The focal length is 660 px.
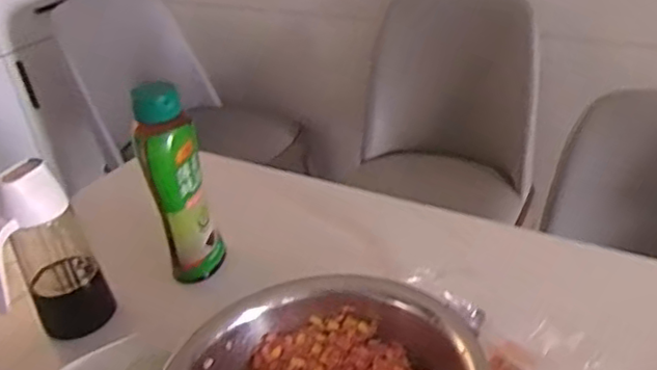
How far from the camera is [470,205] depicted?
60.21 inches

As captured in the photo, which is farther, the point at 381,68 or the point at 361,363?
the point at 381,68

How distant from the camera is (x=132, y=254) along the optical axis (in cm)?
106.5

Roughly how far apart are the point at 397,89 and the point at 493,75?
25.2 centimetres

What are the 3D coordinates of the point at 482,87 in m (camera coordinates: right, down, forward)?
(0.347, -0.218, 1.474)

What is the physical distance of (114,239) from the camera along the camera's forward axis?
106.1 centimetres

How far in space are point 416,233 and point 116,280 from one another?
486 millimetres

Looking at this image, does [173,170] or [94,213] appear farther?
[94,213]

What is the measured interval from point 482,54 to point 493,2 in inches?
4.48

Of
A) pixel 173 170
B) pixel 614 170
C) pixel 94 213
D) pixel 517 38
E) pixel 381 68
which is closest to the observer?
pixel 173 170

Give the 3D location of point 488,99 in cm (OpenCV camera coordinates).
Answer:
(36.0, -19.3, 147.1)

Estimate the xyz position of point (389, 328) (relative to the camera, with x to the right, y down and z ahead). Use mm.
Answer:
(61, 142, 641)

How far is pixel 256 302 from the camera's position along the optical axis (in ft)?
2.067

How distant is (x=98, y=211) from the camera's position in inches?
41.64

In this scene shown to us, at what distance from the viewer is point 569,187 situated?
38.73 inches

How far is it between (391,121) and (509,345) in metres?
1.030

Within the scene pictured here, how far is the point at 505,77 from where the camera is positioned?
4.667 ft

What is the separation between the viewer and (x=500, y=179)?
1493mm

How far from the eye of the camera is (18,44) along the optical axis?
184.4cm

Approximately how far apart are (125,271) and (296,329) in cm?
50.2

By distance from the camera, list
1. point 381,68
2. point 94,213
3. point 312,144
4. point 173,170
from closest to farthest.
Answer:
1. point 173,170
2. point 94,213
3. point 381,68
4. point 312,144

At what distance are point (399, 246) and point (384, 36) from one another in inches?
31.78

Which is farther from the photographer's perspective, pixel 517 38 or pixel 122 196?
pixel 517 38
